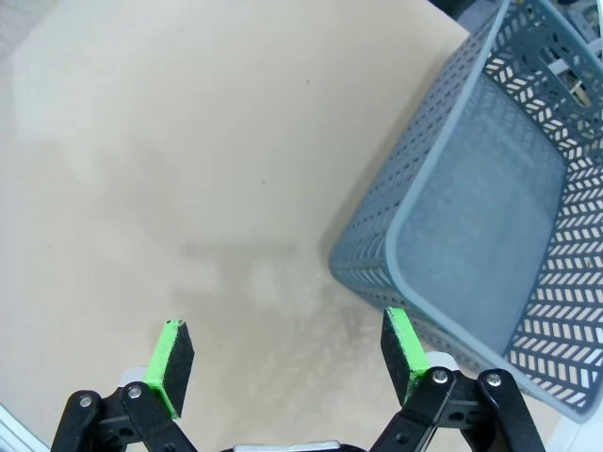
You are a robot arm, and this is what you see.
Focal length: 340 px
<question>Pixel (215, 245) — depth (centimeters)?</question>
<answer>24.2 centimeters</answer>
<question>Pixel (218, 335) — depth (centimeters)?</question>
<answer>23.5 centimeters</answer>
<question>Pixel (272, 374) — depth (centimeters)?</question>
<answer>24.0 centimeters</answer>
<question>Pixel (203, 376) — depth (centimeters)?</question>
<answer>23.0 centimeters</answer>
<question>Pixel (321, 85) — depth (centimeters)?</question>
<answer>27.3 centimeters</answer>
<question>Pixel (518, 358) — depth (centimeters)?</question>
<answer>25.9 centimeters</answer>
